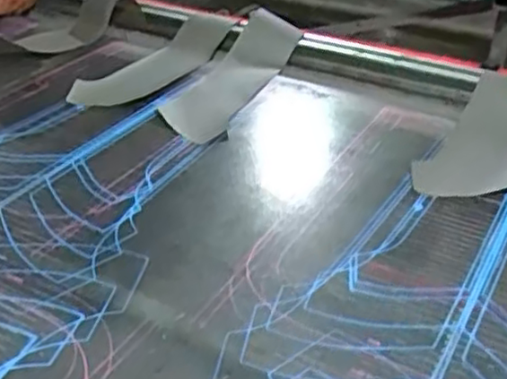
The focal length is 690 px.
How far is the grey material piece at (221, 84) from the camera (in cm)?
100.3
